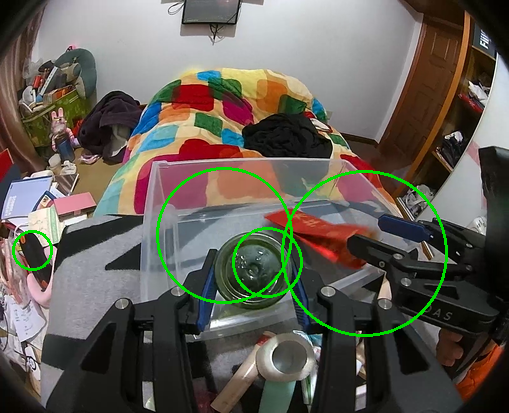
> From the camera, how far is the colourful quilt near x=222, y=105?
The colourful quilt near x=222, y=105 sits about 64.7 centimetres away.
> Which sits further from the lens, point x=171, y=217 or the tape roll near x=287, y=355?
Point x=171, y=217 lies farther out.
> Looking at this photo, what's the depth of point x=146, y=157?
Depth: 41.2 centimetres.
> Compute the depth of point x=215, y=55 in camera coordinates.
Looks like 116.9 centimetres.
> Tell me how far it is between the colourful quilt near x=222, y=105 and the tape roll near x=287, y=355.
It comes to 73.4 centimetres.
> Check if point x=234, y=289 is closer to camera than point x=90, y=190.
yep
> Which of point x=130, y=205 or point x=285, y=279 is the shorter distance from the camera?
Point x=285, y=279 is closest.
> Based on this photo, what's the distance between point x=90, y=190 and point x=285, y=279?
Close to 76.1 centimetres.
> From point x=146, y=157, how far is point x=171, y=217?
It's about 28.6 centimetres.
